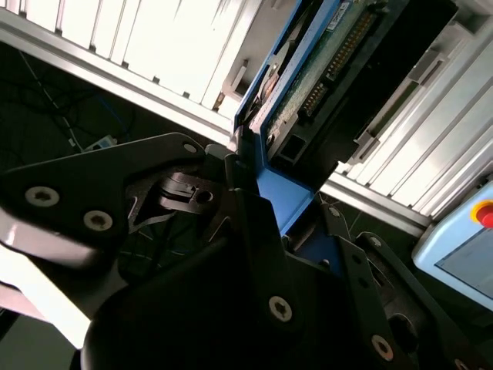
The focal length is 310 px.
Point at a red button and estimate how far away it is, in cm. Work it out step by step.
Position in the image: (485, 212)
Edge pixels: (484, 206), (484, 226)
Size in the image = 226 − 206 = 20 px
Actual size ≈ 2.6 cm
Distance = focal length × actual size ÷ size in the image = 310 × 2.6 ÷ 20 = 40.3 cm
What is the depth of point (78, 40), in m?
0.349
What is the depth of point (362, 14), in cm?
10.1
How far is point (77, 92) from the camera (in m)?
1.219
